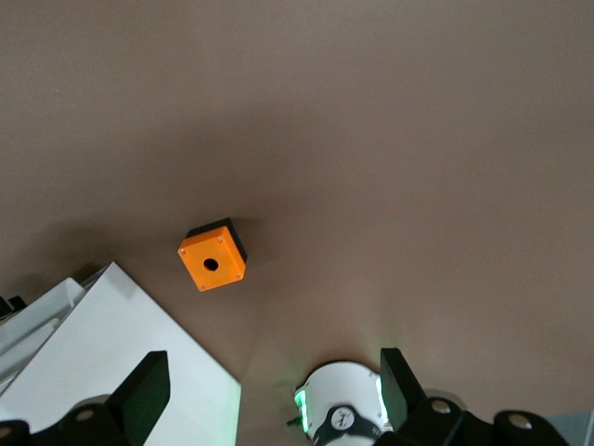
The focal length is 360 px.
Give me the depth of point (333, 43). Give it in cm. about 45.5 cm
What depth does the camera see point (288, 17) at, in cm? about 44.1 cm
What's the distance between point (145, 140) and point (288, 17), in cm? about 25.5 cm
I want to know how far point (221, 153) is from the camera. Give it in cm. about 51.6 cm
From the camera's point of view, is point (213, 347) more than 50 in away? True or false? false
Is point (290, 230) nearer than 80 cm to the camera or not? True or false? true
